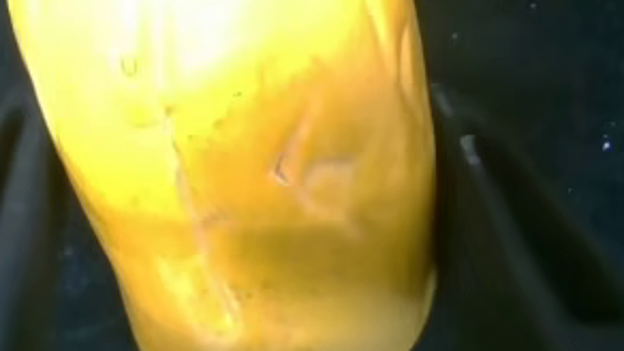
How far back from the point at column 394, row 277 is the point at column 593, row 125 along the optical axis, in millimeters?
roughly 32mm
Need to know how much deeper the point at column 439, row 1 is than the point at column 159, row 279. Measure in millimeters.
roughly 26mm
Depth estimate for the fruit at column 214, row 63, please. Measure in millimeters.
roughly 88mm
Between the point at column 381, row 185 and the fruit at column 214, row 63, what's the distance, in millimeters?
roughly 32mm
Report the depth value at the point at column 28, row 48. Measure in millimeters.
roughly 97mm
Estimate depth: the point at column 234, row 56. Measure in millimeters.
roughly 88mm
Estimate depth: the point at column 381, row 185. Measure in millimeters.
roughly 104mm
